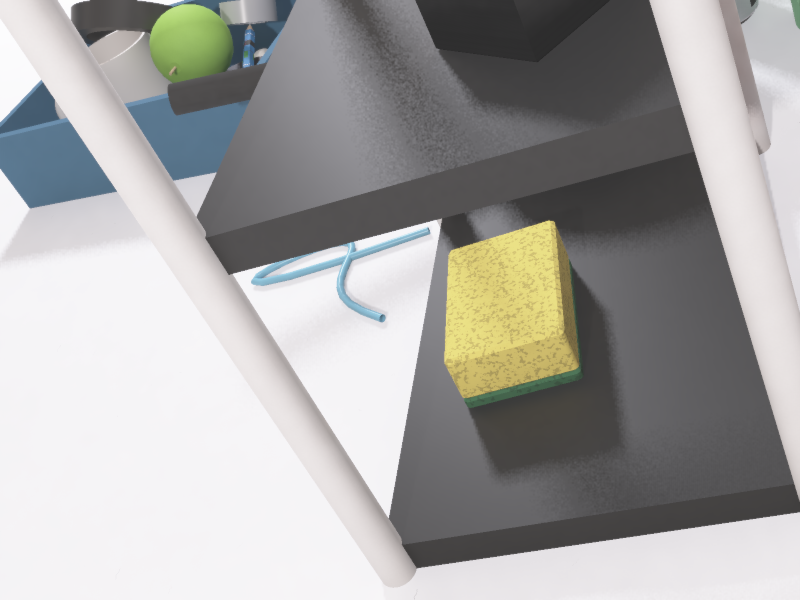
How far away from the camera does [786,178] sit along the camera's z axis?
2.002ft

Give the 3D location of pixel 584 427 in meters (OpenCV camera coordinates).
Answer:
(0.084, 0.058, 0.505)

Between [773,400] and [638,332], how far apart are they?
0.457 ft

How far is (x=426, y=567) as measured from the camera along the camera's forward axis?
0.50 metres

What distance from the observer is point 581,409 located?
51.4cm

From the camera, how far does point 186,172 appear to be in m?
0.93

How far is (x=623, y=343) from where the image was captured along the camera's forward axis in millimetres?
536

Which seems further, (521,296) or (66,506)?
(66,506)

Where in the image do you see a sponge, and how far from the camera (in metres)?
[512,316], 0.532 metres

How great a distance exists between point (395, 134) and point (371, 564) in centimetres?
20.4

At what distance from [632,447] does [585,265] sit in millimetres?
138

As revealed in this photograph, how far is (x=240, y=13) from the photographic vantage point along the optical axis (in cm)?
95.3

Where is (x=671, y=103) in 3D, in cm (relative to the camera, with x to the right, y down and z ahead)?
(8.3, -6.0, 33.8)

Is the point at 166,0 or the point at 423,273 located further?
the point at 166,0

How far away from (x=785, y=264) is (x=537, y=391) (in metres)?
0.19

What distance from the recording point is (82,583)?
1.941 ft

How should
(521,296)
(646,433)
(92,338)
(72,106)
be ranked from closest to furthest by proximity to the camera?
(72,106)
(646,433)
(521,296)
(92,338)

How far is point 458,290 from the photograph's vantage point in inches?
22.28
